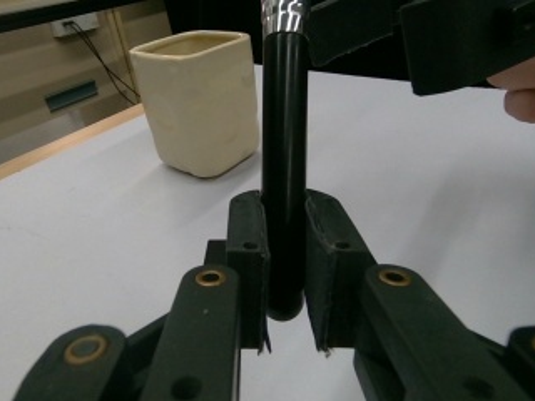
To grasp the cup, the gripper must open about 9.5cm.
The longest visible dimension of the cup is 13.5cm.
